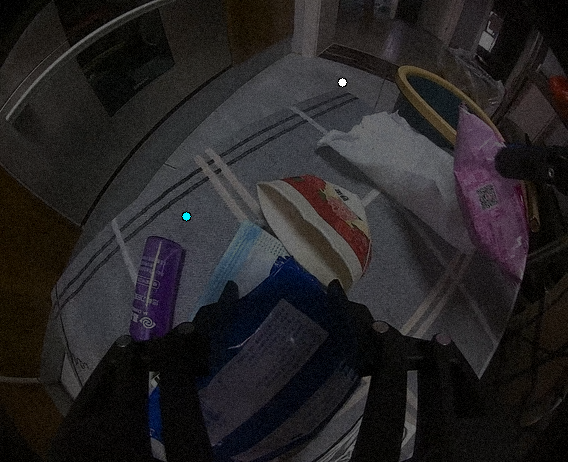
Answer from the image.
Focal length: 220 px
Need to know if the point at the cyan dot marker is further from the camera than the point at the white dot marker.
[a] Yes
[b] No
b
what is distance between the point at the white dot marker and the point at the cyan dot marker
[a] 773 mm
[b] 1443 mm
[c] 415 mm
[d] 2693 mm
a
